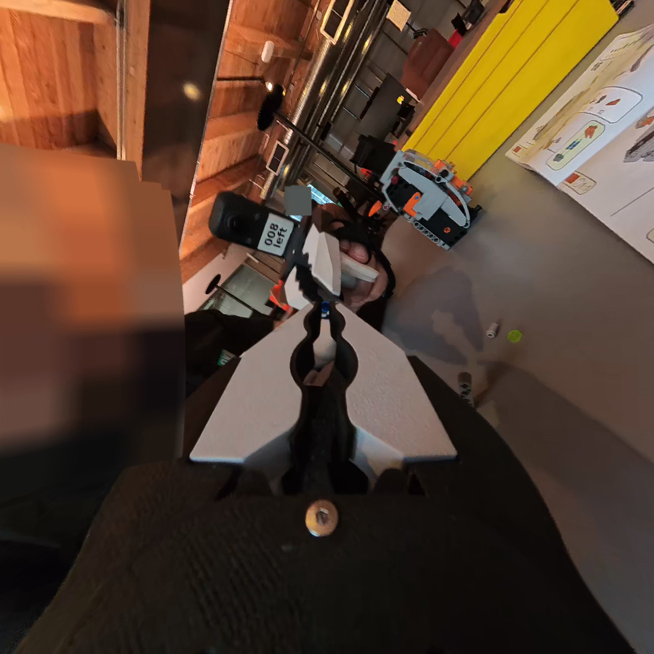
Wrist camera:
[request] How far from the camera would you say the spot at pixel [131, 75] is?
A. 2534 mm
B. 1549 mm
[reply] A. 2534 mm
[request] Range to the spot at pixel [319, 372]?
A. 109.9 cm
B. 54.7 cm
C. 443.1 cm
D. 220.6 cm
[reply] B. 54.7 cm
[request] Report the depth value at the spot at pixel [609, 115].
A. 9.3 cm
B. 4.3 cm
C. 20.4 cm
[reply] C. 20.4 cm
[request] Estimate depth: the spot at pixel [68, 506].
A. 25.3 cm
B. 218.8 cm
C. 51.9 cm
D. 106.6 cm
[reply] A. 25.3 cm
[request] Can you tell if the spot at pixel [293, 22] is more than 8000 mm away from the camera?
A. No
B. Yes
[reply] A. No
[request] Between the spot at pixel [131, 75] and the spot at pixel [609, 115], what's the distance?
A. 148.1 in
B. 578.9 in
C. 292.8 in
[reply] A. 148.1 in
